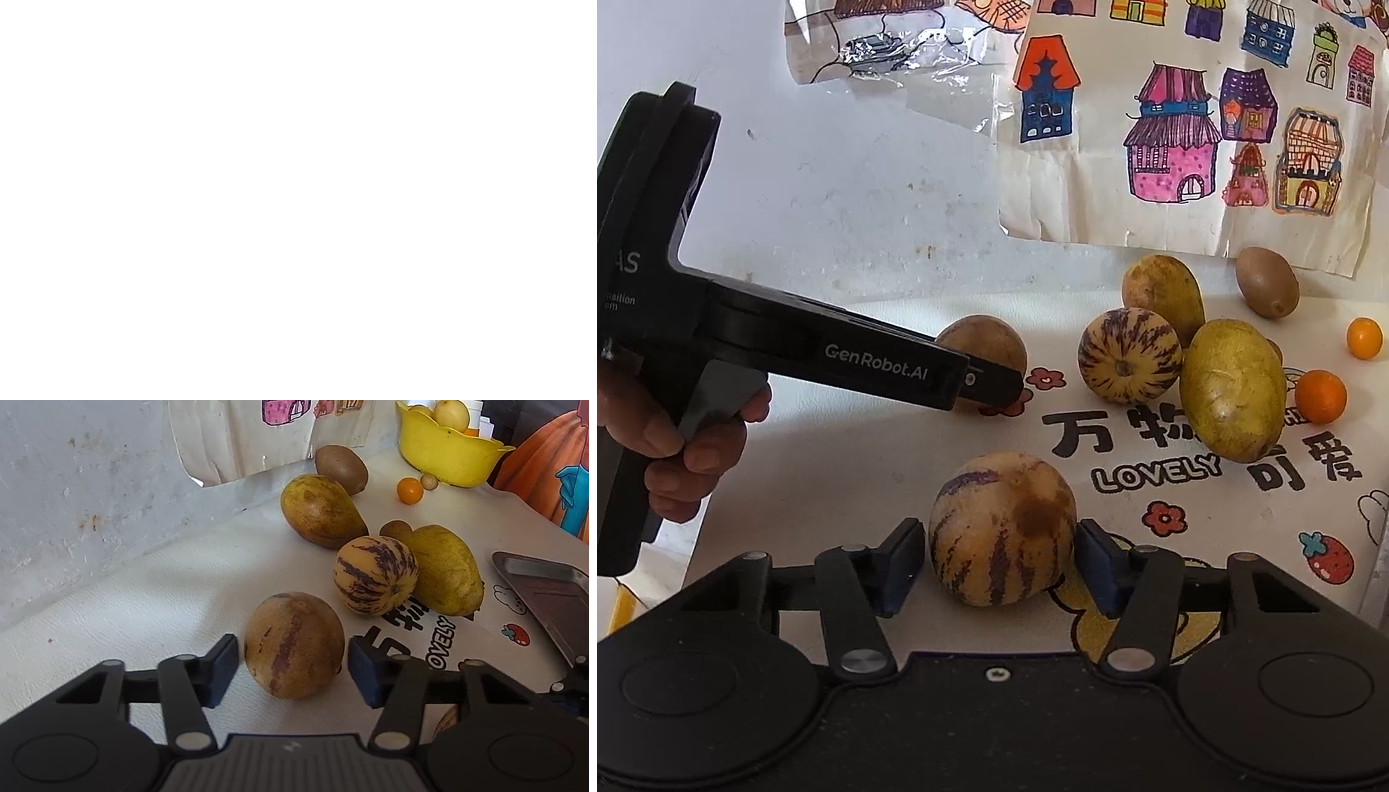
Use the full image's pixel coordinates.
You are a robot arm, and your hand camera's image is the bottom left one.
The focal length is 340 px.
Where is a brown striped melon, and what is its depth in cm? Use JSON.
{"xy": [294, 646], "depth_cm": 13.9}
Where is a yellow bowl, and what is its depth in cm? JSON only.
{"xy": [450, 454], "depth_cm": 46.3}
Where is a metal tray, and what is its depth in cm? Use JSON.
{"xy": [564, 605], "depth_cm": 28.1}
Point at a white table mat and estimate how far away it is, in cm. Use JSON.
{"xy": [143, 610], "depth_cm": 17.8}
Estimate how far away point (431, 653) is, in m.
0.199
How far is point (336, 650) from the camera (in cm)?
14.6
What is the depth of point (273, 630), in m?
0.143
